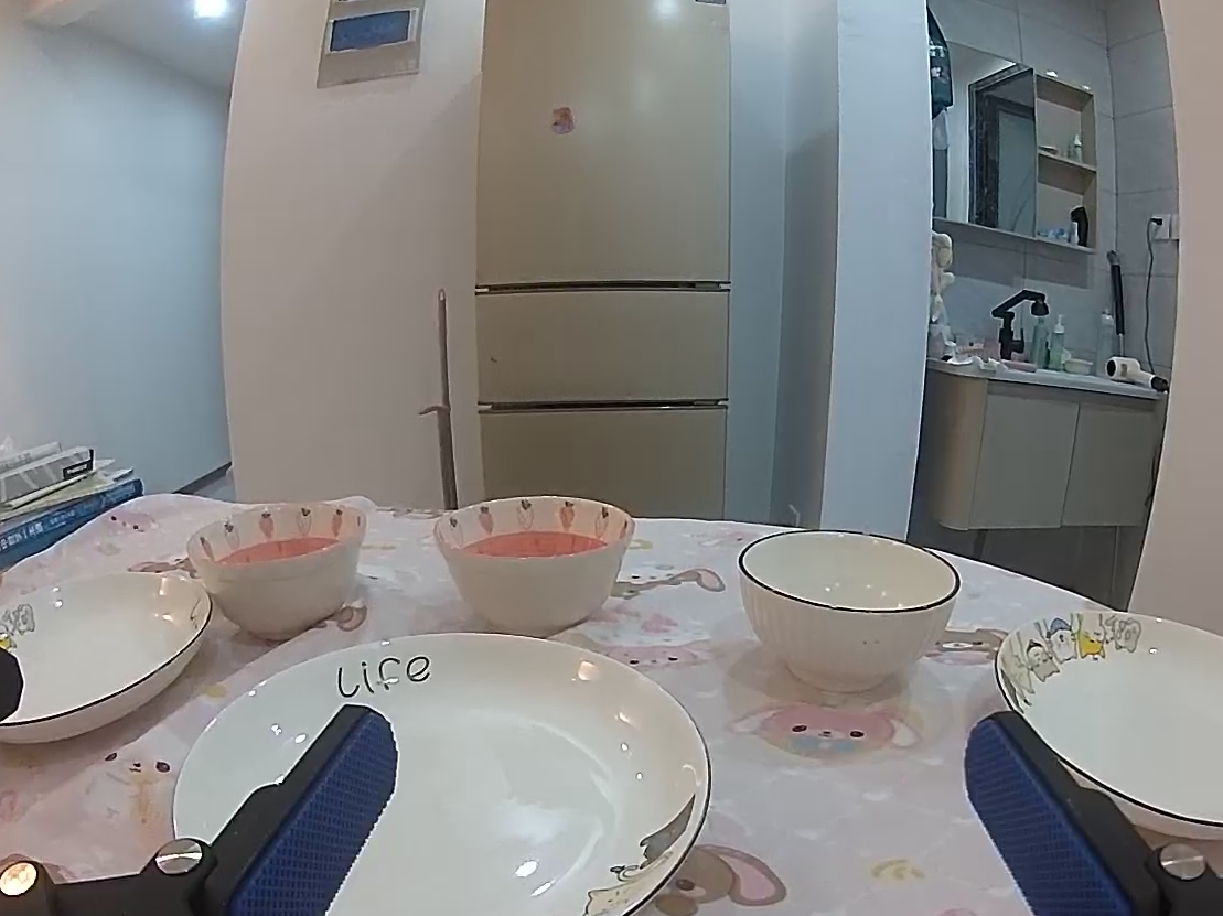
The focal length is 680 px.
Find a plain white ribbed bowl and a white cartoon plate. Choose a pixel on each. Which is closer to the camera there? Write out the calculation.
Plain white ribbed bowl: at (846, 579), depth ≈ 38.5 cm
White cartoon plate: at (99, 644), depth ≈ 31.7 cm
Compare the depths: 31.7 < 38.5
Answer: white cartoon plate
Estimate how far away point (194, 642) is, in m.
0.285
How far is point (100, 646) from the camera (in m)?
0.315
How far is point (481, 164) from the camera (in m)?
1.203
